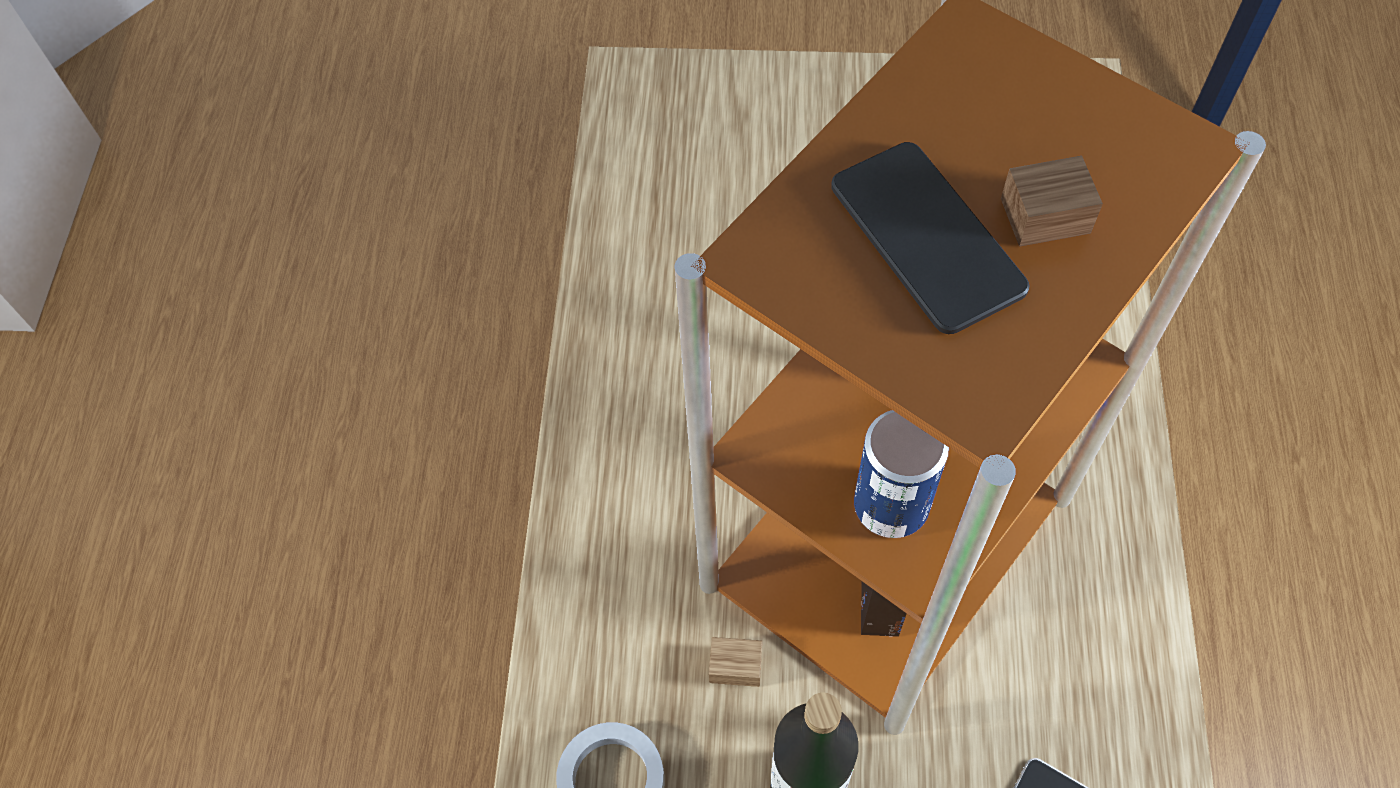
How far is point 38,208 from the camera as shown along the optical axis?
2551 millimetres

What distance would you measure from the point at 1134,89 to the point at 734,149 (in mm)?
831

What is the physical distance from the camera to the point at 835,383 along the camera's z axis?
47.18 inches

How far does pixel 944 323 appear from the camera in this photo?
85.7cm

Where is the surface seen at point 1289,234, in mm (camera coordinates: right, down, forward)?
(1170, -317, 2586)

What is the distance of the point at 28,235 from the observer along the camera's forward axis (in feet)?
8.27

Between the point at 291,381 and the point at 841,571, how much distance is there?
1.43m

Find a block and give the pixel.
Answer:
(1051,200)

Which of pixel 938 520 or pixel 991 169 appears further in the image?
pixel 938 520

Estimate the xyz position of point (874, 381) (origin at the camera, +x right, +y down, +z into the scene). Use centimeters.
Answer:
(11.4, -0.8, 84.8)

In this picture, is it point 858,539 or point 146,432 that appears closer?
point 858,539

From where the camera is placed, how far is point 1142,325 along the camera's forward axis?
3.765 ft

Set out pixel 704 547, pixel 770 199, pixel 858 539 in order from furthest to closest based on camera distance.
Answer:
pixel 704 547 → pixel 858 539 → pixel 770 199

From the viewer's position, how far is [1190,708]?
4.482 ft

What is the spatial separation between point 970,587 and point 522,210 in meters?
1.52

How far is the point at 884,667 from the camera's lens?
54.47 inches

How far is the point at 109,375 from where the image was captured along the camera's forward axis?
2506 millimetres

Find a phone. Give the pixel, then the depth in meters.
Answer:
(929, 237), 0.890 meters

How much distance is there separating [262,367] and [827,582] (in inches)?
58.17
